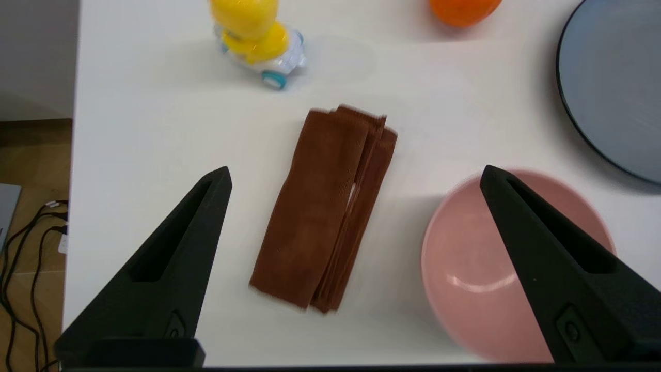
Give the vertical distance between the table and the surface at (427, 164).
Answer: ~0.0 cm
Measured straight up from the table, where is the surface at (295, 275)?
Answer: ~3.8 cm
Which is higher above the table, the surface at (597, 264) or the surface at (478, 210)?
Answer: the surface at (597, 264)
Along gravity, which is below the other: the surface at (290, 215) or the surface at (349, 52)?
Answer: the surface at (349, 52)
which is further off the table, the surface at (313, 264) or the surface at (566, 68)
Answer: the surface at (313, 264)
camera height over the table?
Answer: ~32.7 cm
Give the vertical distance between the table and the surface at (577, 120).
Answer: ~1.5 cm
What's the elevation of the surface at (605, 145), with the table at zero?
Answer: ~1.5 cm
